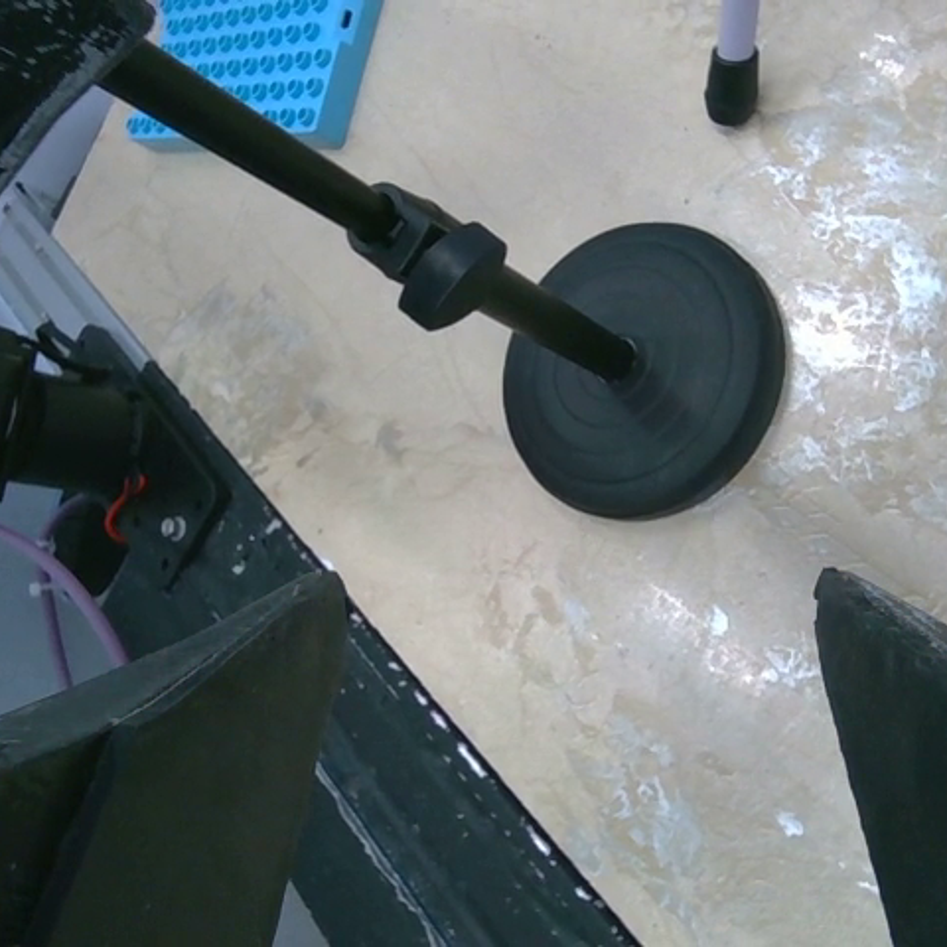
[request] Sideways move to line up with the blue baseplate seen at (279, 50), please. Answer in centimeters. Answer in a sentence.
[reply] The left/right gap between the gripper fingers and the blue baseplate seen at (279, 50) measures 16.4 cm to the left.
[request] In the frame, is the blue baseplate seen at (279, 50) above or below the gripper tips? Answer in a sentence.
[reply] The blue baseplate seen at (279, 50) appears above the gripper tips in the frame.
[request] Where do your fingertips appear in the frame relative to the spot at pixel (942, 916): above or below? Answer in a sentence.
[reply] In the frame, the fingertips are above the spot at pixel (942, 916).
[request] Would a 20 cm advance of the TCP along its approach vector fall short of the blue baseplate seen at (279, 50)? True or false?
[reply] true
